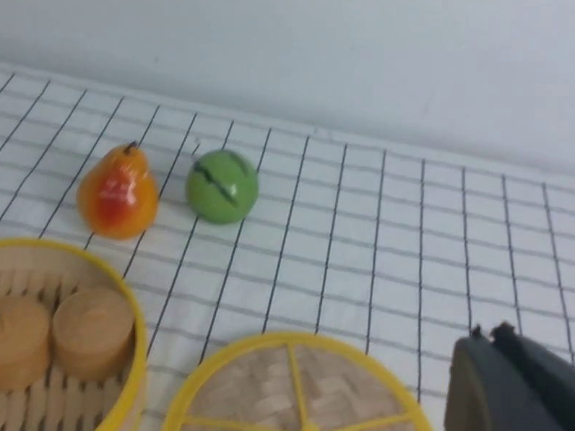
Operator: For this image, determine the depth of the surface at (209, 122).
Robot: Roughly 84.2 cm
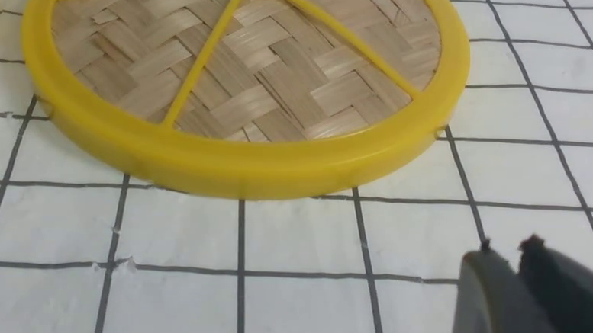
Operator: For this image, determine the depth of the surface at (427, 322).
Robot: Roughly 25.3 cm
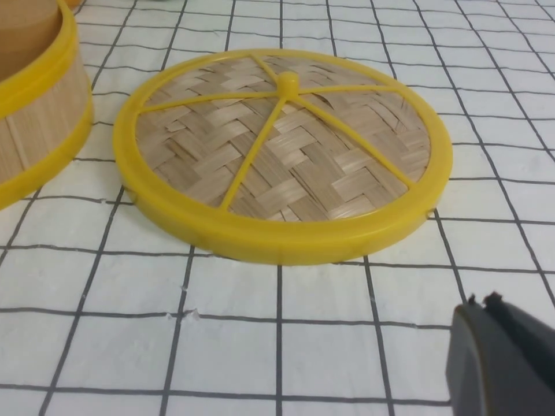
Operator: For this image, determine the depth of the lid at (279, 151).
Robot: Roughly 30.9 cm
